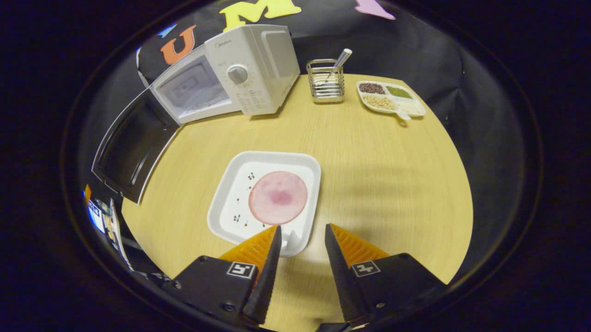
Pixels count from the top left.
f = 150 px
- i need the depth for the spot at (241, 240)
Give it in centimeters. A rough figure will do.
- 15 centimeters
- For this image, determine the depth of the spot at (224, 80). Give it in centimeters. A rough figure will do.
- 21 centimeters
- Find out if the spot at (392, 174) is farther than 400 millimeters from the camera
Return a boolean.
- false
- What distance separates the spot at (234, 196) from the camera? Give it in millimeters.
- 200 millimeters
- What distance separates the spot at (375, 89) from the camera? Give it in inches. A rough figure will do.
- 11 inches
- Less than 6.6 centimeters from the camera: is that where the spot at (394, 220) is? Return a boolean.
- false
